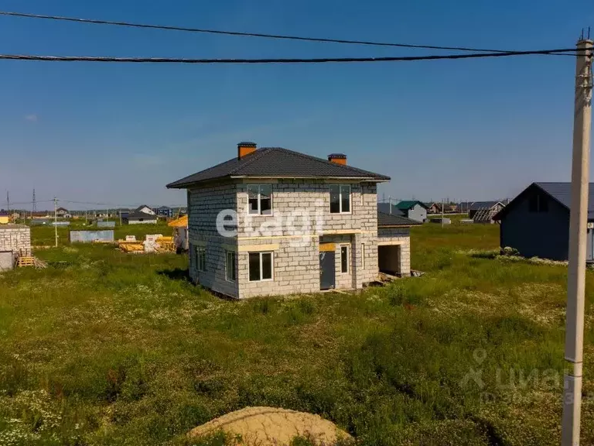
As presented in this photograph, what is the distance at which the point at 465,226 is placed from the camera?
258 feet

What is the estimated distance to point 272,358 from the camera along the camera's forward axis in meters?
12.7

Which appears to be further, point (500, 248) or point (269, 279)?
point (500, 248)

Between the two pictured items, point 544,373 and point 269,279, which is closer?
point 544,373

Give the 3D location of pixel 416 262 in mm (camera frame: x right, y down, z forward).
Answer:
(8348, 2745, 33159)

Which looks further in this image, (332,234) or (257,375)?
(332,234)

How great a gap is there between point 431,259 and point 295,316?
19923mm

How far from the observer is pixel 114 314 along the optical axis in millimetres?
17929

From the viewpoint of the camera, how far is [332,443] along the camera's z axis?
824 cm

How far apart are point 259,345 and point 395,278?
43.3 feet

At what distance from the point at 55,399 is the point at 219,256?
1256 cm

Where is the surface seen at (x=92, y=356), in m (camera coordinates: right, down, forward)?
(-5.72, 3.73, 12.67)

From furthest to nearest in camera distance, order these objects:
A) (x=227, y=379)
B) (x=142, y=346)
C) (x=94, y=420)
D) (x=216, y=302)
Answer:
(x=216, y=302) > (x=142, y=346) > (x=227, y=379) > (x=94, y=420)

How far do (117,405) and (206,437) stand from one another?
2866mm

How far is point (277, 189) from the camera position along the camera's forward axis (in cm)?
2150

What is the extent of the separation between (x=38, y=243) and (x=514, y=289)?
5491cm

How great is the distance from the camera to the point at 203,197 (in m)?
23.8

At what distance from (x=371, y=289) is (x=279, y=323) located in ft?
24.9

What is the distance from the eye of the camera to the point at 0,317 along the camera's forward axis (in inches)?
673

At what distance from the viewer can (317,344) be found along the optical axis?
14.0 m

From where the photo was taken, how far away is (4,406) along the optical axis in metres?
9.34

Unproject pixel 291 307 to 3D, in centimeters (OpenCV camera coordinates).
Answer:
(-25, 337, 1852)

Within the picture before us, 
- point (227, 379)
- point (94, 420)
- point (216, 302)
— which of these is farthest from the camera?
point (216, 302)
